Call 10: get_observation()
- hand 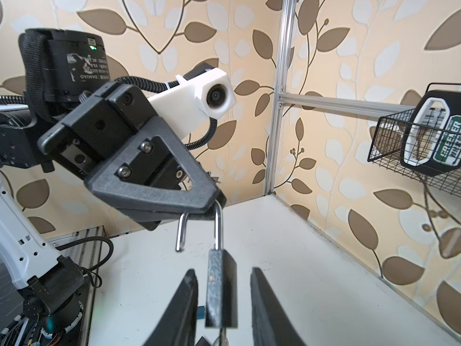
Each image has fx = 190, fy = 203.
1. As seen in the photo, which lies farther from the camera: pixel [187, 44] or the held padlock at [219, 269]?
pixel [187, 44]
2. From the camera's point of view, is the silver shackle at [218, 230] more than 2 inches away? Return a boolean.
true
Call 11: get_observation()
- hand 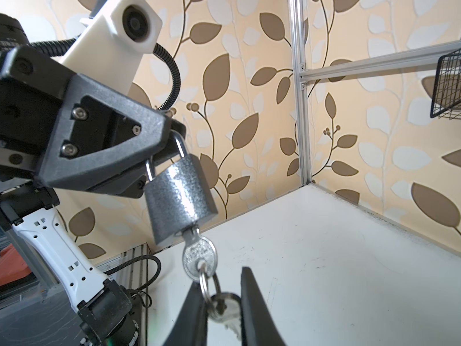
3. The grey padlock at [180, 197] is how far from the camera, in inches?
approximately 3 inches
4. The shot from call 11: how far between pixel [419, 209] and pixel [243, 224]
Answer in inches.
approximately 20 inches
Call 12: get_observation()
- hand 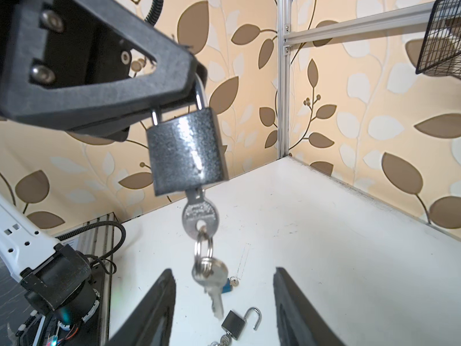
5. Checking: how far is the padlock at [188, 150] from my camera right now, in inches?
approximately 3 inches
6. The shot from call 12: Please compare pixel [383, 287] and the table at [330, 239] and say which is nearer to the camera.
pixel [383, 287]
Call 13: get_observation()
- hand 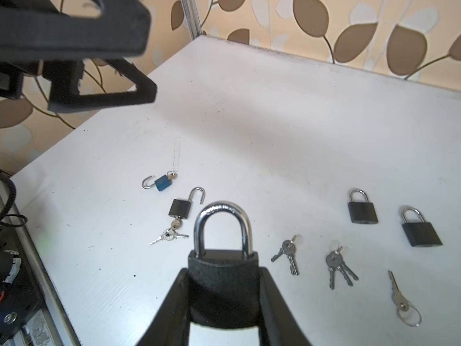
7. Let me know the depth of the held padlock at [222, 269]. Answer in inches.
approximately 3 inches
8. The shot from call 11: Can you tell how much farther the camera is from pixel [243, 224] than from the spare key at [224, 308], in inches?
approximately 25 inches
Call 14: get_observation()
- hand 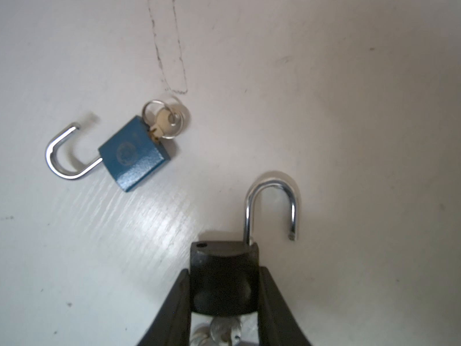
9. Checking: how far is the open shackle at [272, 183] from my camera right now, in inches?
approximately 4 inches
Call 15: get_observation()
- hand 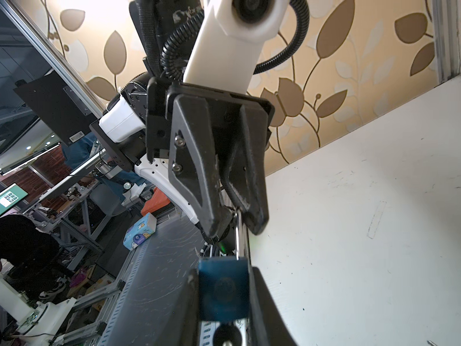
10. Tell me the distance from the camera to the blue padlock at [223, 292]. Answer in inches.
approximately 4 inches
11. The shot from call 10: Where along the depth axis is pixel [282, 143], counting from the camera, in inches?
approximately 34 inches
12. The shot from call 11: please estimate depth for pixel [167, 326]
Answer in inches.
approximately 18 inches
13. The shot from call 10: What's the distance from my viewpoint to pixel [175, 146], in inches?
approximately 5 inches
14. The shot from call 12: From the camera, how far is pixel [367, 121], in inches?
approximately 22 inches
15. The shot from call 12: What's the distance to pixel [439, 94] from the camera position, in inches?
approximately 16 inches
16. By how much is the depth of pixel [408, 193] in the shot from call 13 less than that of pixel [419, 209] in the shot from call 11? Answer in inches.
9 inches
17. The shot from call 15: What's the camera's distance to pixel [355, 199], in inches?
approximately 18 inches
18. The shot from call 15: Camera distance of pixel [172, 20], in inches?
approximately 7 inches
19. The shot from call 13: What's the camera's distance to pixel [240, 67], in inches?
approximately 22 inches
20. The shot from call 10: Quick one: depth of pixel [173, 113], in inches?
approximately 7 inches
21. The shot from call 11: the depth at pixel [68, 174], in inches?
approximately 4 inches
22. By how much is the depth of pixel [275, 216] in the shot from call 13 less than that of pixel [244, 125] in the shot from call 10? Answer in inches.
20 inches
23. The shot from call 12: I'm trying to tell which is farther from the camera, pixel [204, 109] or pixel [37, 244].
pixel [37, 244]
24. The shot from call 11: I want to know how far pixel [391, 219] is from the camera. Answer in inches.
approximately 24 inches
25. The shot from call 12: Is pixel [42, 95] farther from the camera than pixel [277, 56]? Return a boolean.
false
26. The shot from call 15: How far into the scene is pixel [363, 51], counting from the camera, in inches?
approximately 24 inches
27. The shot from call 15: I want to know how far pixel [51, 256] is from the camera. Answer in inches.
approximately 81 inches
